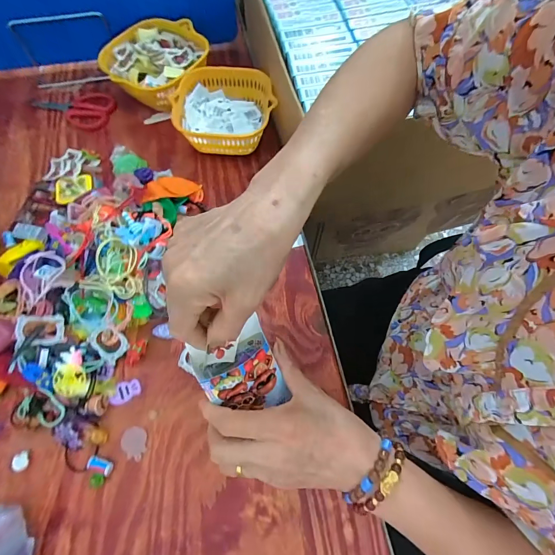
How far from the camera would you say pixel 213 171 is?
481 mm

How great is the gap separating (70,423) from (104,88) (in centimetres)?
53.1

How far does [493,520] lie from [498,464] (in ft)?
0.21

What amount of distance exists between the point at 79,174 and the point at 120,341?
0.26 m

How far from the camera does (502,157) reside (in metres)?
0.25

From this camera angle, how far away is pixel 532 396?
20.9 centimetres

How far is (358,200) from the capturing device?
1.775 feet

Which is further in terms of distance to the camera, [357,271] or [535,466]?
[357,271]

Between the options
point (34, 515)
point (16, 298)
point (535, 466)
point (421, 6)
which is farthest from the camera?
point (421, 6)

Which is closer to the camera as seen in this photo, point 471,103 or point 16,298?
point 471,103

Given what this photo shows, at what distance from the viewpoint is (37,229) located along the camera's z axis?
1.450 feet

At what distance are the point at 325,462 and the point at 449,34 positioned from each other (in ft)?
1.10

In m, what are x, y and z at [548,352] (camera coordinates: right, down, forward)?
(0.171, 0.048, 0.203)

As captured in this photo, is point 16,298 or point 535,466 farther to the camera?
point 16,298

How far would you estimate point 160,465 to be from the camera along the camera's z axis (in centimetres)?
33.5

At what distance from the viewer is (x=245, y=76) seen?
1.577ft

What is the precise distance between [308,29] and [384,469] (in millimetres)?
516

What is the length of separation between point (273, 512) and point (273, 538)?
0.02 metres

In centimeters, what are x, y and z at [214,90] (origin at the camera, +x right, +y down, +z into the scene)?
(-9.9, -29.4, 50.2)

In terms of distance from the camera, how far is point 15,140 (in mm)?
513

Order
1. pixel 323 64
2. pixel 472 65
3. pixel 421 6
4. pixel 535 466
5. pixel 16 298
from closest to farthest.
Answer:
pixel 535 466, pixel 472 65, pixel 16 298, pixel 323 64, pixel 421 6

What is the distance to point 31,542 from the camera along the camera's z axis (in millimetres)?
297

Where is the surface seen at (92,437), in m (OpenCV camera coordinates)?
(-0.193, 0.167, 0.333)
